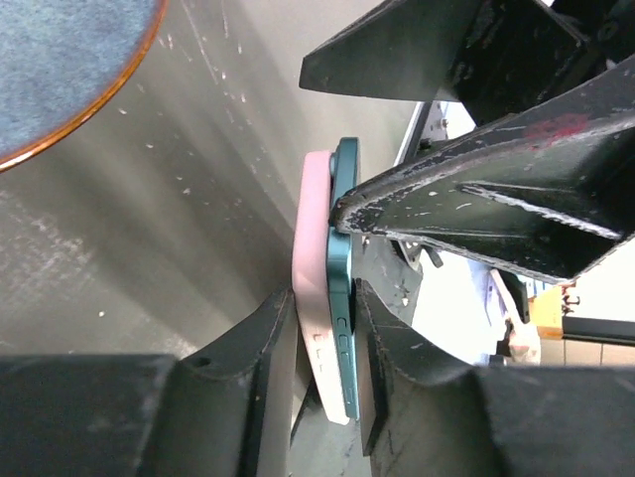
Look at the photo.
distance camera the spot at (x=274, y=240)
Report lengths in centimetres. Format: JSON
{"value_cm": 19.9}
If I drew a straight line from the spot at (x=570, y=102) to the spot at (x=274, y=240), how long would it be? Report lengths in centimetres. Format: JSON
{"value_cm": 14.1}
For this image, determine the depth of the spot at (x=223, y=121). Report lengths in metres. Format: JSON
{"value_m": 0.170}
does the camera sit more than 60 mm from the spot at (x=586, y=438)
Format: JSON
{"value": false}
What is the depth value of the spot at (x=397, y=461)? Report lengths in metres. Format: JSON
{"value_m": 0.069}
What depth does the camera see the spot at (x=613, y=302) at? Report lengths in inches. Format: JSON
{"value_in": 157.5}
